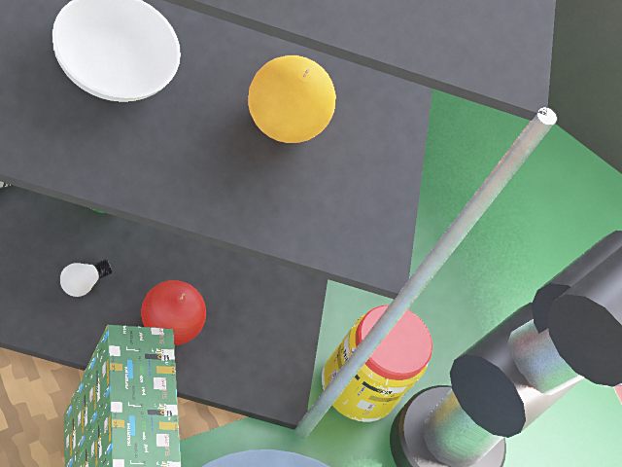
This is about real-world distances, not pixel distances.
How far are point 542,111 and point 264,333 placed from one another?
0.592 meters

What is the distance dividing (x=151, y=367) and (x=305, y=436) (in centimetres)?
29.0

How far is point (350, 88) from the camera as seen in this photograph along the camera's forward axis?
1606mm

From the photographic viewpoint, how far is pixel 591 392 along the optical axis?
6.214ft

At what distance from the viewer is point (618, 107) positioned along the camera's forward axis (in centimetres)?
200.6

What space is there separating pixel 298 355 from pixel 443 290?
0.685 ft

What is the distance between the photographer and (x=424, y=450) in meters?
1.746

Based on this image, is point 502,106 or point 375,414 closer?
point 502,106

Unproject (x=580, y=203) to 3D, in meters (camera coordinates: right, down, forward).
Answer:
(0.323, -0.035, 2.028)

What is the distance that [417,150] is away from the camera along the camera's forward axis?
1594 millimetres

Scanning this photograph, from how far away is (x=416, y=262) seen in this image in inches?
75.07

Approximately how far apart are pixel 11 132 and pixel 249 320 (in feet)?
1.374

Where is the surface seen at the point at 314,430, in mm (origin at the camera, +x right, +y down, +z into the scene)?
(4, 204, 1757)

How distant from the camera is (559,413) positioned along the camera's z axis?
1.866m

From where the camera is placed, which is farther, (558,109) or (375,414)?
(558,109)

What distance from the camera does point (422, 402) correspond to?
1775 mm

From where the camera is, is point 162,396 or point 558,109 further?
point 558,109
